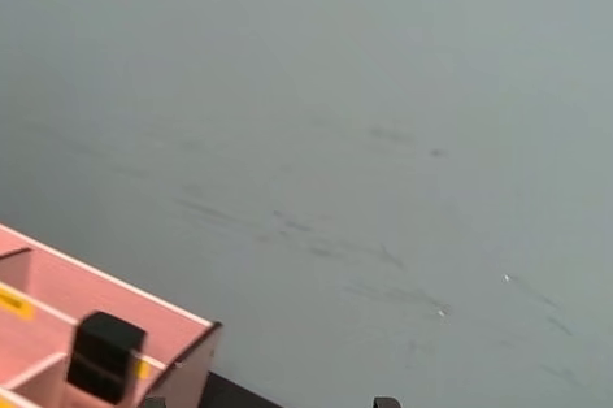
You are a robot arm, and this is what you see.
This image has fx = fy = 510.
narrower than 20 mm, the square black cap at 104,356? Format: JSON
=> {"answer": false}
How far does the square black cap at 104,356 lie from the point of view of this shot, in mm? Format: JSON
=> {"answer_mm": 293}
